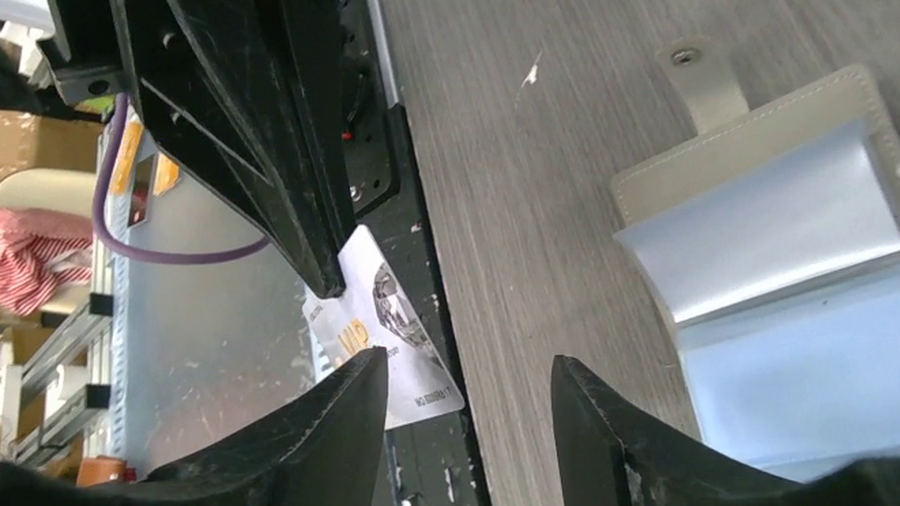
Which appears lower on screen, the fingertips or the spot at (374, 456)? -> the spot at (374, 456)
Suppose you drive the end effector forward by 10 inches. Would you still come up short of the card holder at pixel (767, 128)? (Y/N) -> N
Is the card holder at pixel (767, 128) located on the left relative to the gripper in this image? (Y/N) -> N
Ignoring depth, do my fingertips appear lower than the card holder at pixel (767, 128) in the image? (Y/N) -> Y
